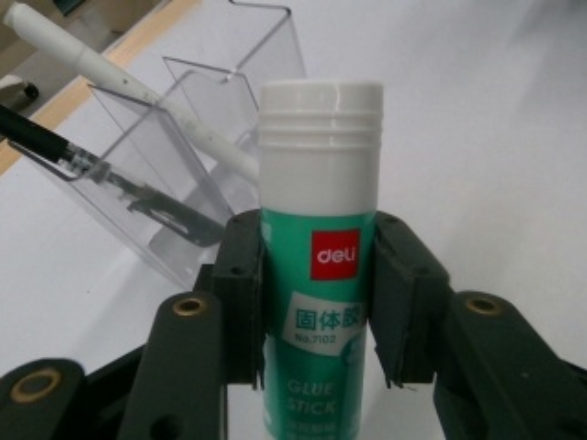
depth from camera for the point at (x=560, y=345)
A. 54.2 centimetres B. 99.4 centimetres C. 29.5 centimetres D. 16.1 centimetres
D. 16.1 centimetres

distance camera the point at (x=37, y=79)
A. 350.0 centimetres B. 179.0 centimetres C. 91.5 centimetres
B. 179.0 centimetres

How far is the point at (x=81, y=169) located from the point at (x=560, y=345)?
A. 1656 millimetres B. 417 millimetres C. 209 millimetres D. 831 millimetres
C. 209 millimetres

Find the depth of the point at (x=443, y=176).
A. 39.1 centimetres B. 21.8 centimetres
B. 21.8 centimetres

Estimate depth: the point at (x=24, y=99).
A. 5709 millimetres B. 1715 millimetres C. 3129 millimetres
B. 1715 millimetres

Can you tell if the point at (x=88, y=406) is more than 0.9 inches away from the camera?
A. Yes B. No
A. Yes

